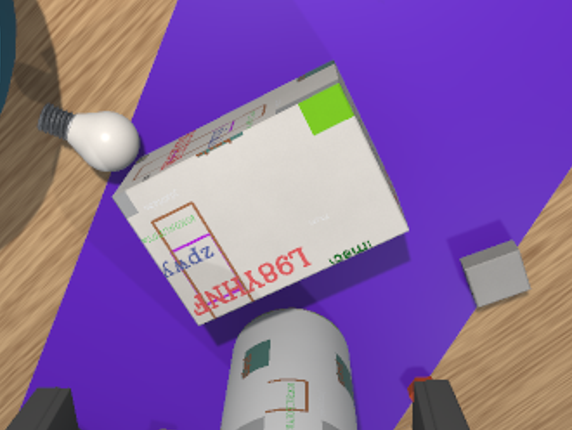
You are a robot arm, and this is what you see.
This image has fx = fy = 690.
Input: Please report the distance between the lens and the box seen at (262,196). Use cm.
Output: 29.6 cm
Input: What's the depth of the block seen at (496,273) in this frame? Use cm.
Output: 35.3 cm
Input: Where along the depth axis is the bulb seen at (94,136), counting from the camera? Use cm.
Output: 31.8 cm
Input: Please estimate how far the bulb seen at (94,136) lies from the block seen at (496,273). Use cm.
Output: 21.0 cm
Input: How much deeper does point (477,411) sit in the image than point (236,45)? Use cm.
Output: 7.7 cm
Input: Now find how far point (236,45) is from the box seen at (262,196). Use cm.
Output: 7.9 cm
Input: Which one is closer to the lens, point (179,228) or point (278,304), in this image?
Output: point (179,228)
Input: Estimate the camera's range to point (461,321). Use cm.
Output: 38.1 cm
